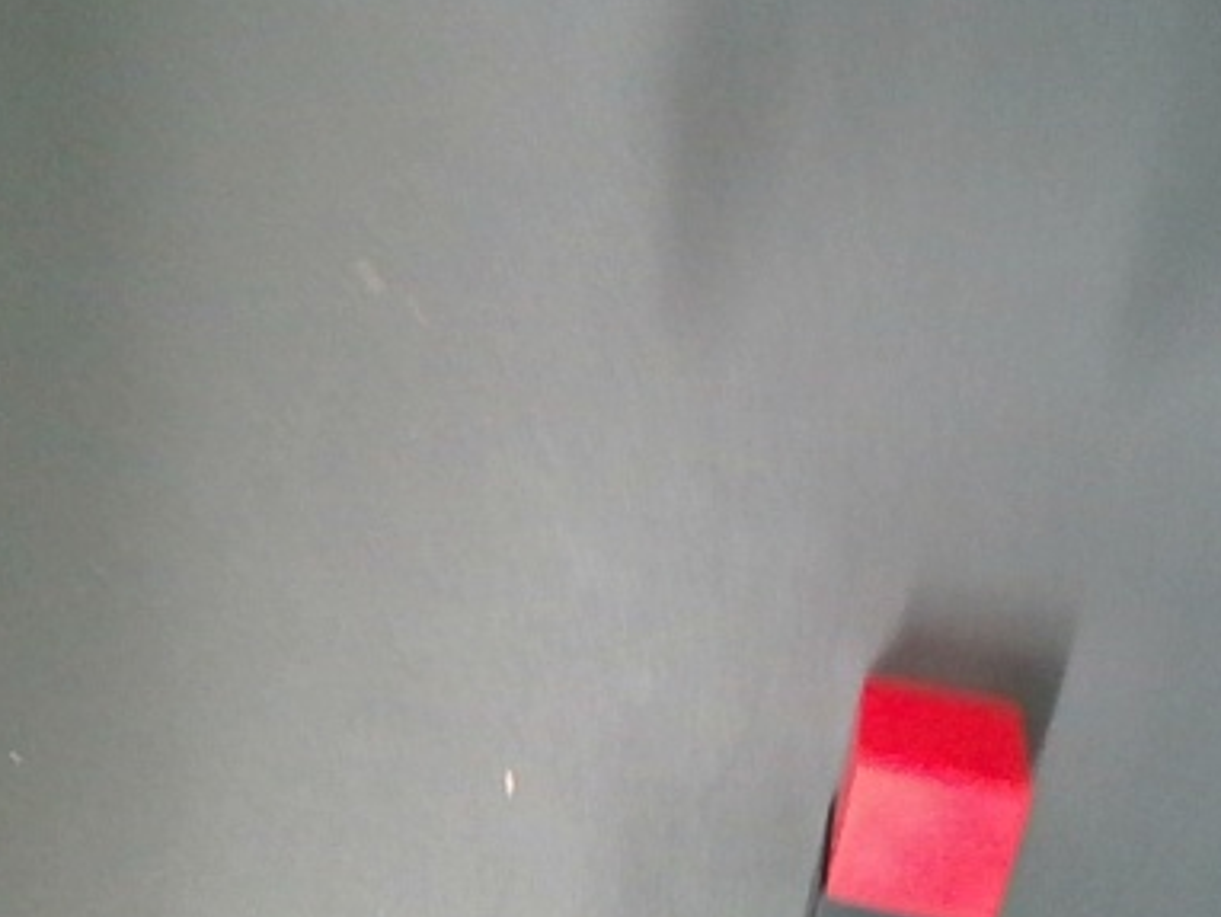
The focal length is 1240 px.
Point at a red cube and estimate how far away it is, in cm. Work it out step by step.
Position in the image: (938, 790)
Edge pixels: (844, 786), (1024, 826)
Apparent size = √((1024 − 844)² + (826 − 786)²) = 184 px
Actual size ≈ 3.6 cm
Depth = focal length × actual size / apparent size = 1240 × 3.6 / 184 = 24.3 cm
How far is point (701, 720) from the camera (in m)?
0.293
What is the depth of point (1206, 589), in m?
0.256
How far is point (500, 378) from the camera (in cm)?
27.5
